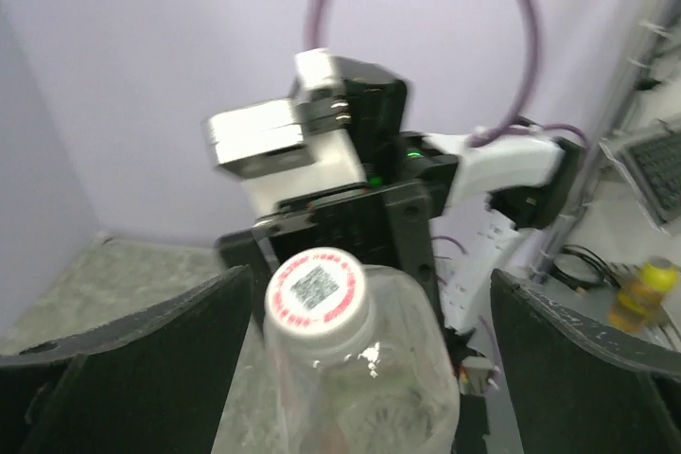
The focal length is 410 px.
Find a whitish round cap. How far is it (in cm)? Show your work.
Position in the image: (320, 314)
Edge pixels: (265, 311), (366, 291)
Size in pixels = sqrt((366 - 265)^2 + (311 - 291)^2) = 103 px
Real size: about 2.9 cm
Distance from the camera = focal length * real size / size in pixels = 410 * 2.9 / 103 = 11.5 cm
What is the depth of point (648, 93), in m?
0.668
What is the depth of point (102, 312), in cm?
75.3
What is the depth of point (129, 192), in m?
0.863
